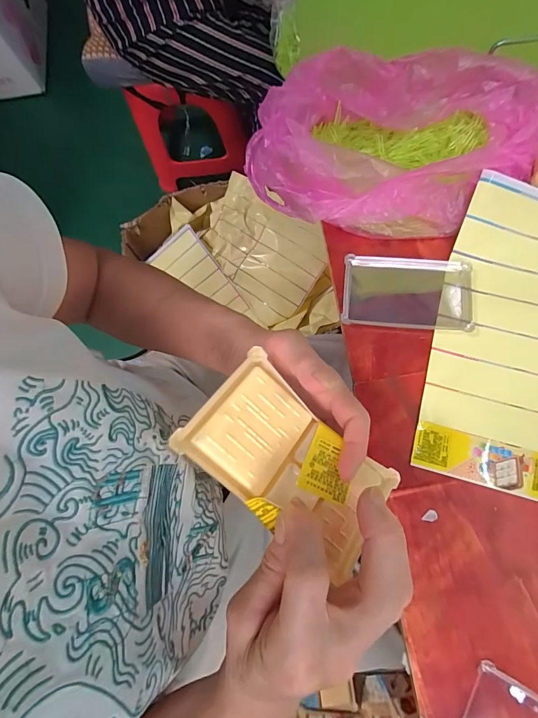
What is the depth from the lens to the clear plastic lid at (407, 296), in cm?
40.8
